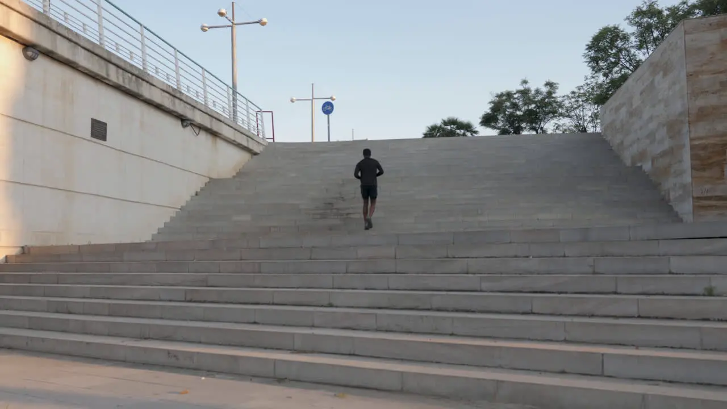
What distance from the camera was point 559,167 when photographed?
51.3 ft

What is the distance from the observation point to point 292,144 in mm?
21844

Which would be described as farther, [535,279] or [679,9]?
[679,9]

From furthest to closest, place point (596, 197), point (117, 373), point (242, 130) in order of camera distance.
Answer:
point (242, 130) > point (596, 197) > point (117, 373)

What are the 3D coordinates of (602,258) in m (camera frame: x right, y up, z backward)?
(2.67, -0.60, -6.66)

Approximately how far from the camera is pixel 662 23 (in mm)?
28719

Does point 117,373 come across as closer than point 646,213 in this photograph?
Yes

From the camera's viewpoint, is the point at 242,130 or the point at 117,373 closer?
the point at 117,373

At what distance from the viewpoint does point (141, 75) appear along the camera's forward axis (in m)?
14.1

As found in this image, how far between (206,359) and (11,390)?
5.88ft

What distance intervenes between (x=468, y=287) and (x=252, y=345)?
100 inches

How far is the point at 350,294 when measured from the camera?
7.11 metres

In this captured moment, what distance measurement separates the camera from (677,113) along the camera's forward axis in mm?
11367

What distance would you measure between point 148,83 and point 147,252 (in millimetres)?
5906

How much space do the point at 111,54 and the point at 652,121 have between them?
12.0 m

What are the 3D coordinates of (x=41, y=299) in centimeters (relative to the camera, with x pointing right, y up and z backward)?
(-488, -143, -903)

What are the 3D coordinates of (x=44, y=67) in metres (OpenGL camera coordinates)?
(-6.18, 2.64, -11.53)

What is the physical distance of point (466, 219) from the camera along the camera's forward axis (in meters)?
12.2

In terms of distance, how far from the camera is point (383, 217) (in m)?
13.0

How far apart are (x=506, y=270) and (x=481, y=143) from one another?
12.6m

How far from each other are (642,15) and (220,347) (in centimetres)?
2923

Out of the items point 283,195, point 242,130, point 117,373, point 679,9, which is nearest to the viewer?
point 117,373

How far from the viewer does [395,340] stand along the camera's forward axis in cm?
588
